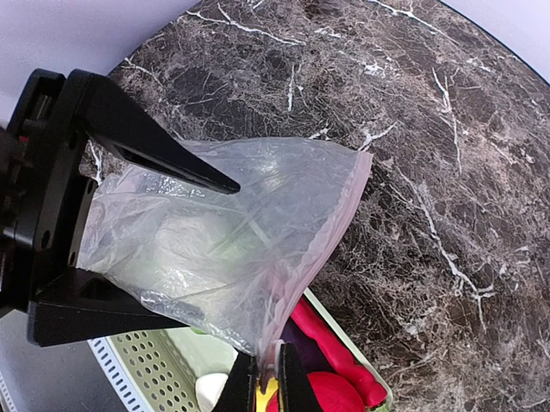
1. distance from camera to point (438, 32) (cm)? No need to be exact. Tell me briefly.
37cm from the camera.
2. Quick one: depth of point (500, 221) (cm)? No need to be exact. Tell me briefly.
29cm, roughly.
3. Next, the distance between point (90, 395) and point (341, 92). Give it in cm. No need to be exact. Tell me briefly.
Roughly 59cm.
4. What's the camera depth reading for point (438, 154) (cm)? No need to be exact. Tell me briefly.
I'd say 33cm.
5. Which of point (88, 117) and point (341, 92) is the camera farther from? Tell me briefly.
I'd go with point (341, 92).
